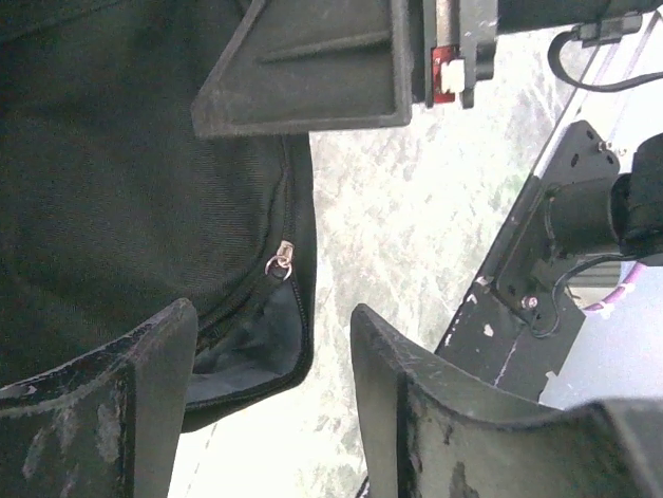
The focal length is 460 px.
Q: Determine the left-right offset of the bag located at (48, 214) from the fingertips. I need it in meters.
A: left by 0.12 m
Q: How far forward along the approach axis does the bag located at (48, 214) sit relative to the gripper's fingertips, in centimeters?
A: roughly 8 cm
